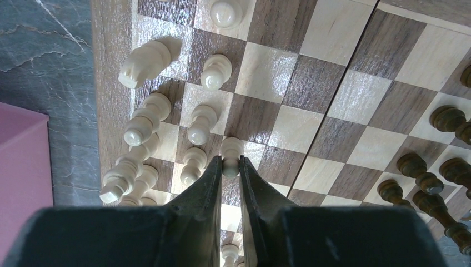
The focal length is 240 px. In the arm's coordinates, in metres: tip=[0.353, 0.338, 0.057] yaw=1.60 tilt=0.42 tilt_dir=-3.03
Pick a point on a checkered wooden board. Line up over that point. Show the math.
Checkered wooden board: at (326, 103)
Going straight down, the gripper lands at: (232, 148)
Offset right in the picture ≈ 0.057 m
Offset up in the picture ≈ 0.033 m
Picture right, in the arm's axes = (cos(yaw), sin(yaw)) = (cos(1.60), sin(1.60)) = (-0.029, 1.000)
Picture up, in the arm's axes = (-sin(yaw), cos(yaw)) = (-1.000, -0.029)
Move = offset right · picture right + offset up · picture up = 0.057 · (-0.029, 1.000) + 0.033 · (-1.000, -0.029) = (-0.035, 0.056) m
Target = tip + move = (0.353, 0.338) + (-0.035, 0.056) = (0.318, 0.394) m
Length of the move = √((-0.035)² + 0.056²) = 0.066 m
Lined up to begin with (within 0.02 m)? 0.066 ≥ 0.02, so no
